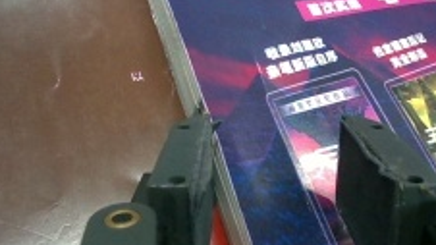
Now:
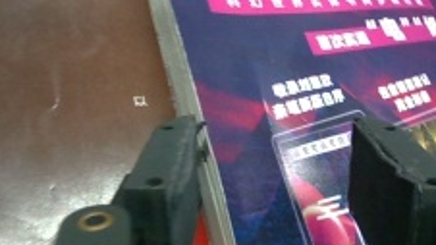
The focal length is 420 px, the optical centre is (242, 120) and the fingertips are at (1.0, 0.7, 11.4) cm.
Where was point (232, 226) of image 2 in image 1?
[231, 179]
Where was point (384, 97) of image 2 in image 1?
[379, 55]
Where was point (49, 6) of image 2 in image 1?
out of view
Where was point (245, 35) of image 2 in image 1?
[235, 6]
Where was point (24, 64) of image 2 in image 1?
[26, 50]
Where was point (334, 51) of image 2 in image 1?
[325, 16]
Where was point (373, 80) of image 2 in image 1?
[366, 40]
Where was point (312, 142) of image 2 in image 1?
[307, 98]
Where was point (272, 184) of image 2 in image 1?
[268, 135]
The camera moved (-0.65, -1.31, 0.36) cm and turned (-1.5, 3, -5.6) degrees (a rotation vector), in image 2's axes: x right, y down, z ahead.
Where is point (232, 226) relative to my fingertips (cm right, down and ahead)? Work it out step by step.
Match in image 1: (231, 179)
Lens distortion: small
Without the rotation = (231, 179) rotated by (1.5, -3, 5.6) degrees = (204, 166)
Disparity in y = 166 − 226 = -60 px
Pixels from centre = 166 − 120 = 46 px
Depth = (focal length × move down − pixels from centre × move ahead) / disparity = (420 × (-1.31) − 46 × 0.36) / (-60) = (-550.2 − 16.56) / (-60) = -566.76 / (-60) = 9.4 cm
Right of the camera = (x − centre x) × depth / focal length = (232 − 242) × 9.4 / 420 = -0.2 cm
Down from the camera = (y − centre y) × depth / focal length = (226 − 120) × 9.4 / 420 = 2.4 cm
From the fingertips = (right, down, depth) − fingertips = (-0.2, 2.4, 9.4) − (1.0, 0.7, 11.4) = (-1.2, 1.7, -2.0) cm
If I closed now, would that point be between the fingertips? maybe
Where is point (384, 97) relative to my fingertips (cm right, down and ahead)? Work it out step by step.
Match in image 1: (379, 55)
Lens distortion: small
Without the rotation = (379, 55) rotated by (1.5, -3, 5.6) degrees = (362, 57)
Disparity in y = 57 − 97 = -40 px
Pixels from centre = 57 − 120 = -63 px
Depth = (focal length × move down − pixels from centre × move ahead) / disparity = (420 × (-1.31) − (-63) × 0.36) / (-40) = (-550.2 − (-22.68)) / (-40) = -527.52 / (-40) = 13.2 cm
Right of the camera = (x − centre x) × depth / focal length = (384 − 242) × 13.2 / 420 = 4.5 cm
Down from the camera = (y − centre y) × depth / focal length = (97 − 120) × 13.2 / 420 = -0.7 cm
From the fingertips = (right, down, depth) − fingertips = (4.5, -0.7, 13.2) − (1.0, 0.7, 11.4) = (3.5, -1.4, 1.8) cm
If I closed now, would that point be between the fingertips? no
